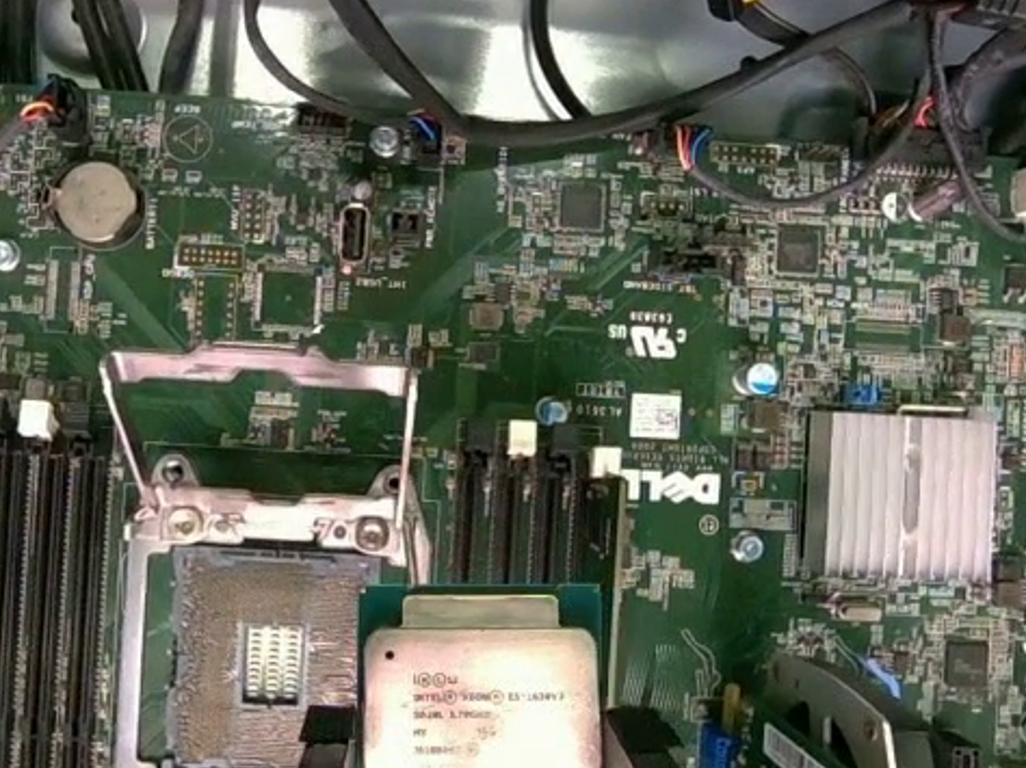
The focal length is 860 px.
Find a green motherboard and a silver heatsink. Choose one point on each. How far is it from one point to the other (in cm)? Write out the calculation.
Green motherboard: at (669, 329), depth ≈ 22.3 cm
Silver heatsink: at (901, 485), depth ≈ 21.0 cm
Gap across the image ≈ 6.7 cm
Depth gap = 22.3 - 21.0 = 1.3 cm
Distance = sqrt(gap across the image^2 + depth gap^2) = sqrt(6.7^2 + 1.3^2) = 6.8 cm
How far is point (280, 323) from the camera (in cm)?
21.9
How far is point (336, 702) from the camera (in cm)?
21.4
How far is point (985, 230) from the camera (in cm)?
22.7
